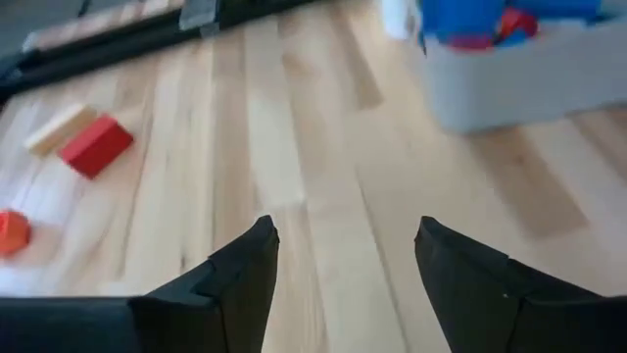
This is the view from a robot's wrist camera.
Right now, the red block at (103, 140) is 307 mm from the gripper tips.
